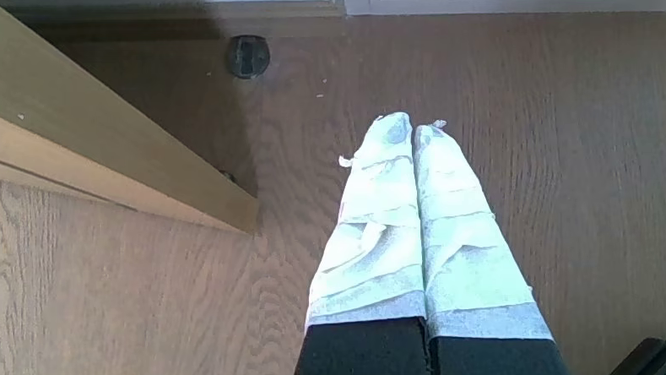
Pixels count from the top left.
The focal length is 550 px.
sensor-to-point (x=181, y=356) distance	68.9cm.
3D dist point (x=584, y=240) to point (x=651, y=311)	11.1cm.
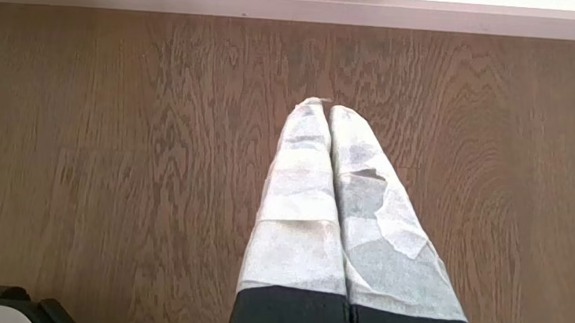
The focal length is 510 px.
sensor-to-point (x=571, y=289) distance	71.2cm.
3D dist point (x=571, y=289) to point (x=517, y=101)	27.7cm.
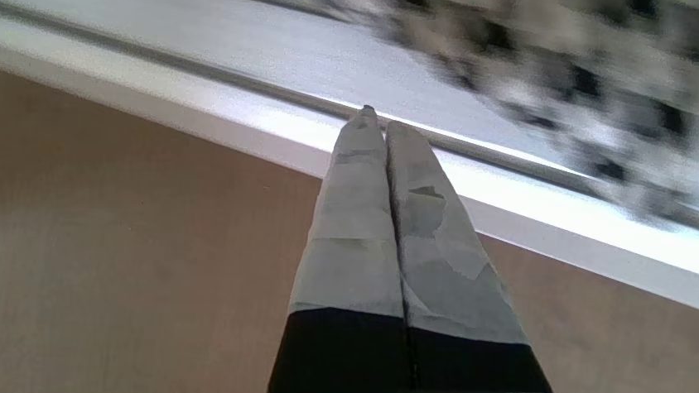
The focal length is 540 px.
sensor-to-point (x=109, y=122) distance	36.0cm.
3D dist point (x=127, y=370) to point (x=72, y=11)	24.2cm.
